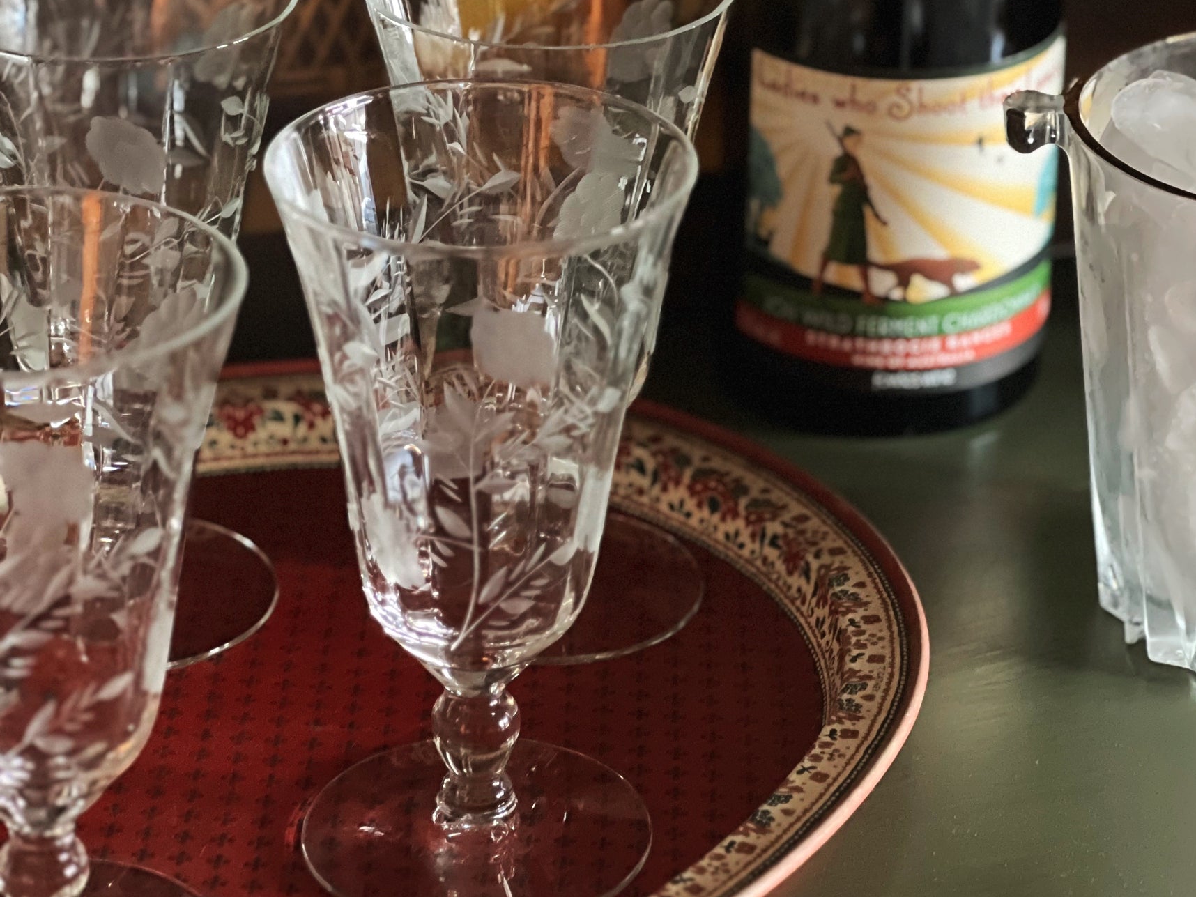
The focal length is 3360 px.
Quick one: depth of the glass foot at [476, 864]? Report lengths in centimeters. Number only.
69.1
